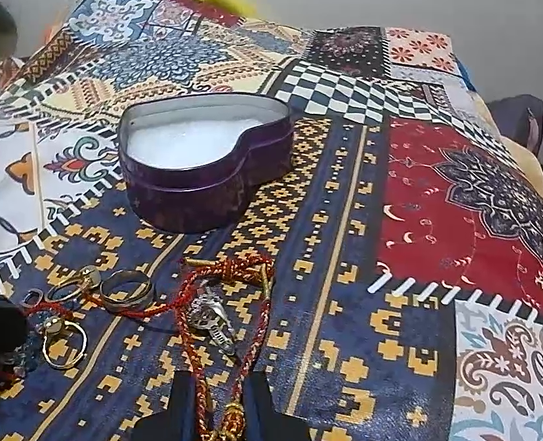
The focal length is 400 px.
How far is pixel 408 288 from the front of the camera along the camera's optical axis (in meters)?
0.151

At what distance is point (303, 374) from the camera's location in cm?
12.1

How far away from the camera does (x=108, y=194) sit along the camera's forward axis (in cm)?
20.9

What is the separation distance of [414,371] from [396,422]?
20 mm

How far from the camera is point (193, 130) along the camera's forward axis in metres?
0.225

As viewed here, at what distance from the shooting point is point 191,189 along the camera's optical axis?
0.172 meters

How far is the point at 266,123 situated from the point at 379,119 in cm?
13.2

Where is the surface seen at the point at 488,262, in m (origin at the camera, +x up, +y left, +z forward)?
(-0.015, -0.102, 0.166)

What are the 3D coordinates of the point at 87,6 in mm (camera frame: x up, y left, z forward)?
(375, 287, 555)

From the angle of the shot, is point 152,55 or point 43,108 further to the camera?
point 152,55

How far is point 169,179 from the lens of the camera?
0.555 ft

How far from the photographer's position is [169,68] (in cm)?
31.5

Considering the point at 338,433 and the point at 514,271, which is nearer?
the point at 338,433

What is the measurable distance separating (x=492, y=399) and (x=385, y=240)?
0.280 feet

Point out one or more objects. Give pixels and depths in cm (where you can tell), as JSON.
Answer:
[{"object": "silver charm", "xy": [213, 315], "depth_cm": 14.0}, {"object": "bedspread", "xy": [516, 220], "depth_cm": 19.5}, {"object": "red-and-gold braided bracelet", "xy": [225, 429]}, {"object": "purple heart-shaped tin", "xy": [206, 182], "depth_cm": 17.3}]

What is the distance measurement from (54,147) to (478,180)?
271mm

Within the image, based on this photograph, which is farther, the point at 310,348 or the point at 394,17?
the point at 394,17

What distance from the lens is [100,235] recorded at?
18.1 centimetres
